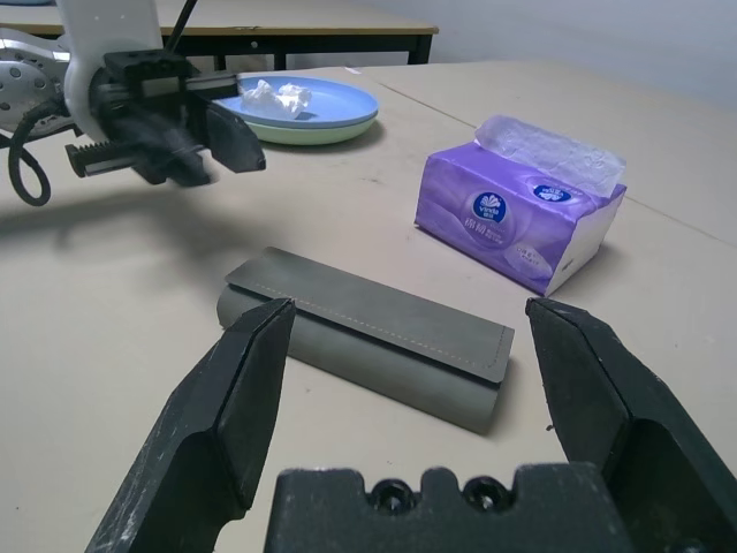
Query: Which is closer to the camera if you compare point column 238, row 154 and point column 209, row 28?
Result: point column 238, row 154
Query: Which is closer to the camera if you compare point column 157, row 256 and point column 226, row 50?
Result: The nearer one is point column 157, row 256.
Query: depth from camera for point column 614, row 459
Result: It's 3.3 in away.
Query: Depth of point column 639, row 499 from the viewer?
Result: About 3.1 in from the camera.
